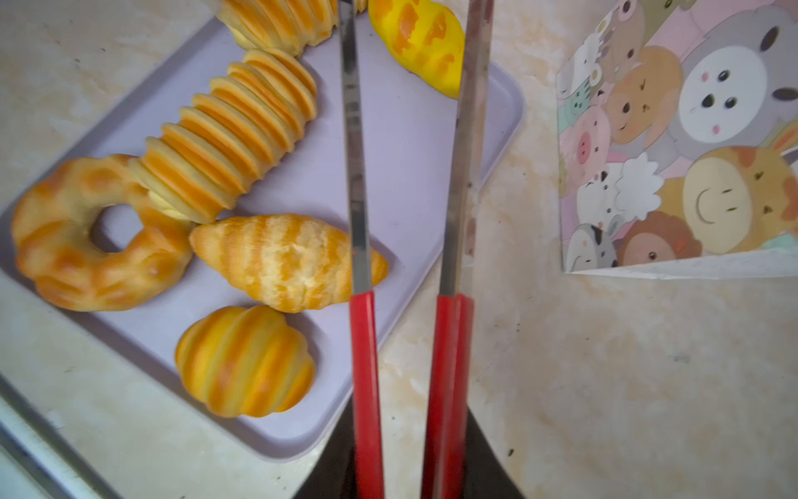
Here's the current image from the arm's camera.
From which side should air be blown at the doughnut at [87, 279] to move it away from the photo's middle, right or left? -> right
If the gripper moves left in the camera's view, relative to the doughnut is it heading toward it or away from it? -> toward it
